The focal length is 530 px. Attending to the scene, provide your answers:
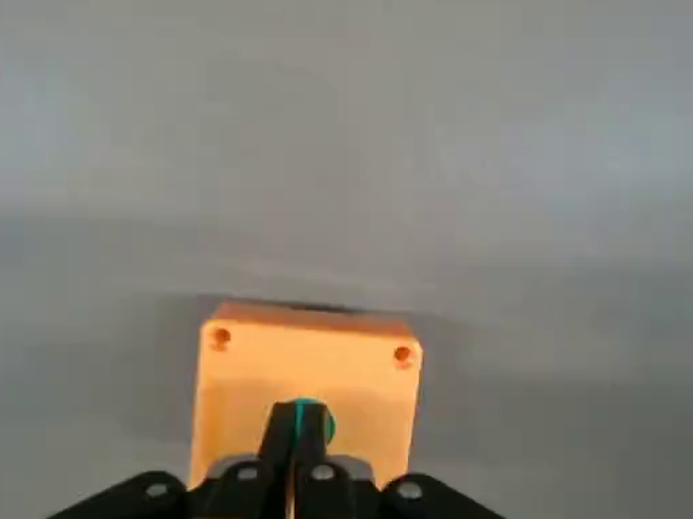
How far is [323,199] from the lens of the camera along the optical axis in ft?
0.86

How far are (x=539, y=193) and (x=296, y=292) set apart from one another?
133mm

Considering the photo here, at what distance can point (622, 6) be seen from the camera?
260mm

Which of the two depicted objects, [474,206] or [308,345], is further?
[474,206]

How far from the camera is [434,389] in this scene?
0.28 meters

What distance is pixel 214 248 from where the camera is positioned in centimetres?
26.0

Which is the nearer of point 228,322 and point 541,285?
point 228,322

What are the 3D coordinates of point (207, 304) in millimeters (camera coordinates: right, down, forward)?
(-71, 23, 263)

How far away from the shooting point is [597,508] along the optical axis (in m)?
0.29

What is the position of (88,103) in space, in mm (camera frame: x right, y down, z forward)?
(-126, -76, 250)

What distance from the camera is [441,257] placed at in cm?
26.8

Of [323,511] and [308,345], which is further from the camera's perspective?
[308,345]

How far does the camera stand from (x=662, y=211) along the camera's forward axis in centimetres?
27.2

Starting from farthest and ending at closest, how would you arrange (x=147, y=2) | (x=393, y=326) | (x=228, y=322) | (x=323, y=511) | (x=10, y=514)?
(x=10, y=514), (x=147, y=2), (x=393, y=326), (x=228, y=322), (x=323, y=511)

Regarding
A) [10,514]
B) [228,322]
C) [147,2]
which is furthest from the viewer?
[10,514]

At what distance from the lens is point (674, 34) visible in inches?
10.35

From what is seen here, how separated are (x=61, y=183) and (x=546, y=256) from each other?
246mm

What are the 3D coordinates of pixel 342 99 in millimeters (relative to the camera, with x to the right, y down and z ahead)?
(-2, -78, 257)

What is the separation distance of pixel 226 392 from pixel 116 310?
0.12 metres

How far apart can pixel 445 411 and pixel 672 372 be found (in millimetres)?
122

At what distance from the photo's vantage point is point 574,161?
26.7cm

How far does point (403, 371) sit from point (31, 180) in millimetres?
205

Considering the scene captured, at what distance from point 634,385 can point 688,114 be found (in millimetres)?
142
